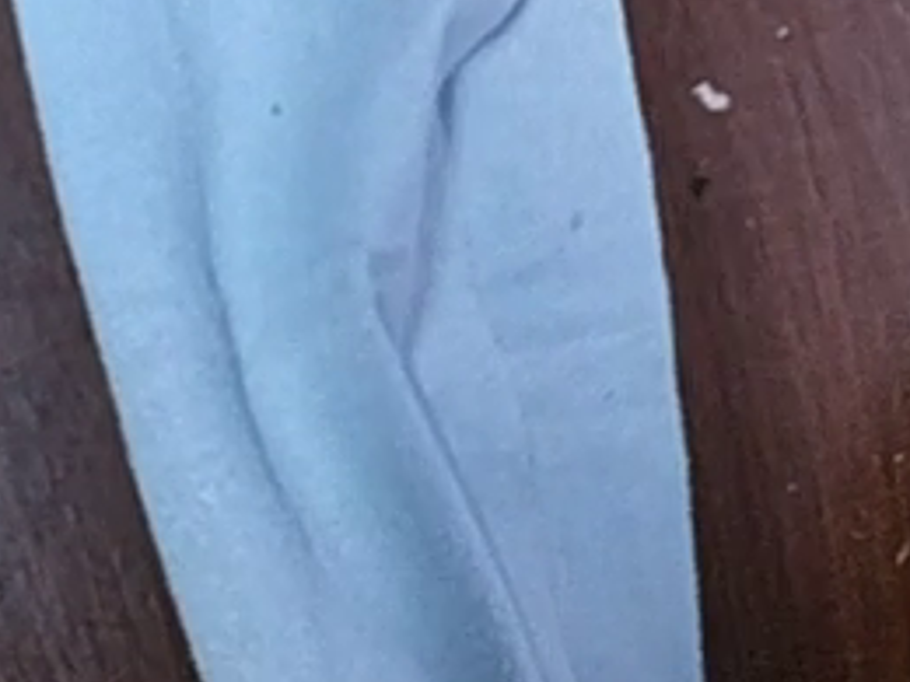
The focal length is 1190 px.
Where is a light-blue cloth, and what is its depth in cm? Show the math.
Pixel: (320, 5)
Endpoints: (125, 422), (667, 313)
Size in pixels = sqrt((667 - 125)**2 + (422 - 313)**2) = 553 px
Actual size ~ 6.0 cm
Depth = focal length * actual size / size in pixels = 1190 * 6.0 / 553 = 12.9 cm
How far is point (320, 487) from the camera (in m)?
0.112
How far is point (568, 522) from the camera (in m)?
0.121
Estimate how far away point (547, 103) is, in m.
0.125
